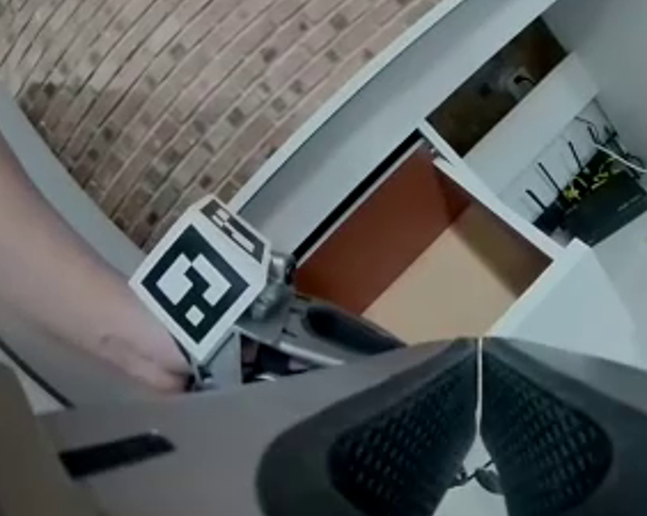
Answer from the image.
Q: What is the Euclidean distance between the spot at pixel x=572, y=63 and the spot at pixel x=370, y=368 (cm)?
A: 97.4 centimetres.
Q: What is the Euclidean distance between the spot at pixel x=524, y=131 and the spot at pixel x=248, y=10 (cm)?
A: 79.4 centimetres.
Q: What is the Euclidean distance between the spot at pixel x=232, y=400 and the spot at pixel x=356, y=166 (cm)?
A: 35.2 centimetres.
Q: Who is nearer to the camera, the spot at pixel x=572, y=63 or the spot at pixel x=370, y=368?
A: The spot at pixel x=370, y=368.
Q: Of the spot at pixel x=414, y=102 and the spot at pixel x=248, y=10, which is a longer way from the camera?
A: The spot at pixel x=248, y=10.
